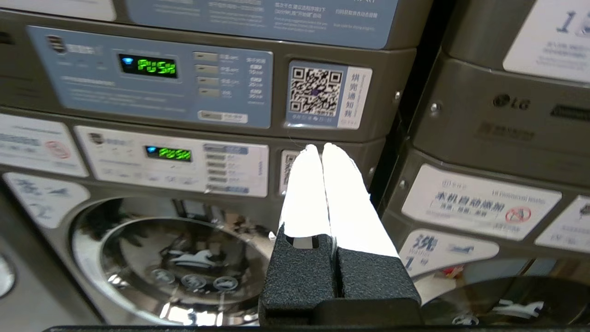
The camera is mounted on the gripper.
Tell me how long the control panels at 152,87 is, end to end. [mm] 292
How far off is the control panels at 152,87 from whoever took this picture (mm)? 387
